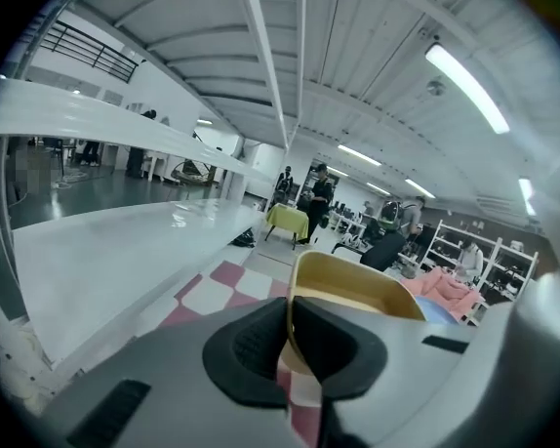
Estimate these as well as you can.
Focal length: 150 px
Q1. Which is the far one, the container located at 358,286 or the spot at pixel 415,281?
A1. spot at pixel 415,281

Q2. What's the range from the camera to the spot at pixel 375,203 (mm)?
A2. 4978

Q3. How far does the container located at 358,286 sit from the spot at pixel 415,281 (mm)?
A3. 1726

